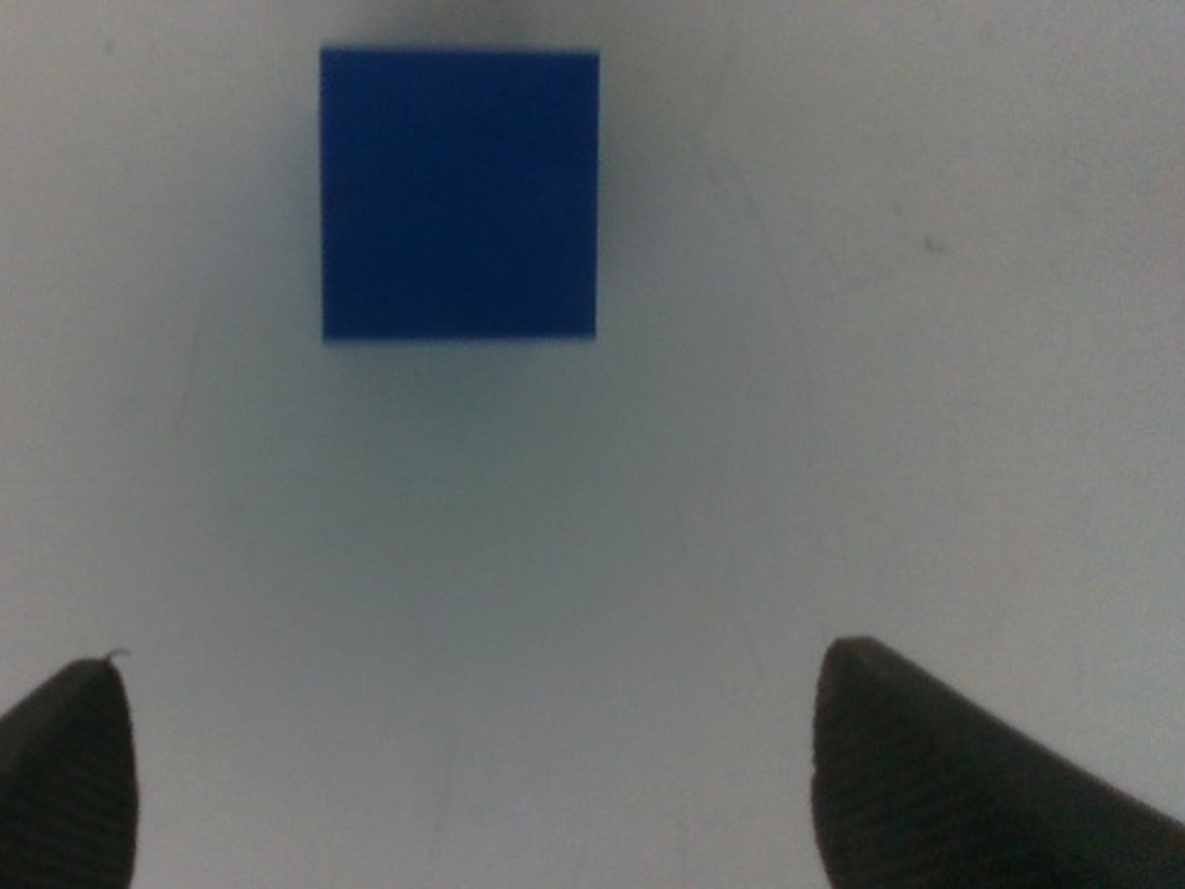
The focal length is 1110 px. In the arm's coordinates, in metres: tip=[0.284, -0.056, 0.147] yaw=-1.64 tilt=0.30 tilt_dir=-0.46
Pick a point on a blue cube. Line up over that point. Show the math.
Blue cube: at (460, 193)
Where the gripper would land: (391, 515)
Offset right in the picture ≈ 0.012 m
Offset up in the picture ≈ 0.066 m
Picture right, in the arm's axes = (cos(yaw), sin(yaw)) = (cos(-1.64), sin(-1.64)) = (-0.069, -0.998)
Picture up, in the arm's axes = (-sin(yaw), cos(yaw)) = (0.998, -0.069)
Move = offset right × picture right + offset up × picture up = 0.012 × (-0.069, -0.998) + 0.066 × (0.998, -0.069) = (0.065, -0.017) m
Target = tip + move = (0.284, -0.056) + (0.065, -0.017) = (0.349, -0.073) m
Distance to move = √(0.065² + (-0.017)²) = 0.067 m
Lined up already (within 0.02 m)? 0.067 ≥ 0.02, so no
